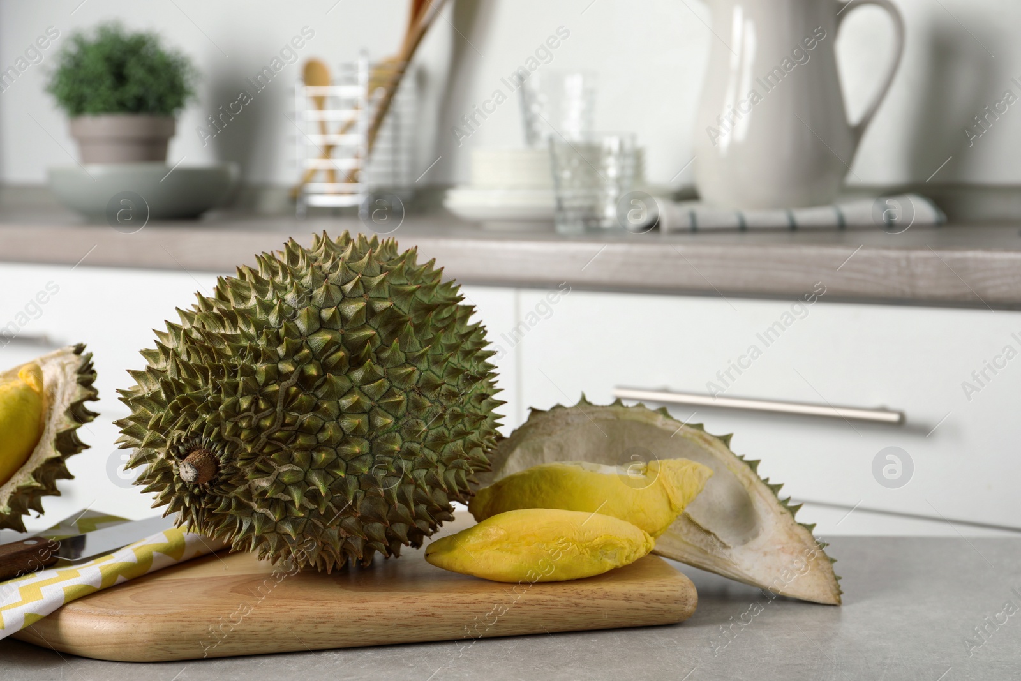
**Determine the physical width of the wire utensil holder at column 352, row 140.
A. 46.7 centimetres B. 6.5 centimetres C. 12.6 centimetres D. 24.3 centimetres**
C

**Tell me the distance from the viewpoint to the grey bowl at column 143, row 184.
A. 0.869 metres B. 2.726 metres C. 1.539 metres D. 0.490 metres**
C

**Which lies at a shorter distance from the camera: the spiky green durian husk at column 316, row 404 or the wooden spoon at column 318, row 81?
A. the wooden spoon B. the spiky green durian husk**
B

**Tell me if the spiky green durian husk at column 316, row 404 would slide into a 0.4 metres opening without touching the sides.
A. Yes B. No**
A

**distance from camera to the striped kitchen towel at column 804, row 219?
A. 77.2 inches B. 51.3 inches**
B

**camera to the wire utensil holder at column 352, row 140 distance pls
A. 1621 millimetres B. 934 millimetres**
A

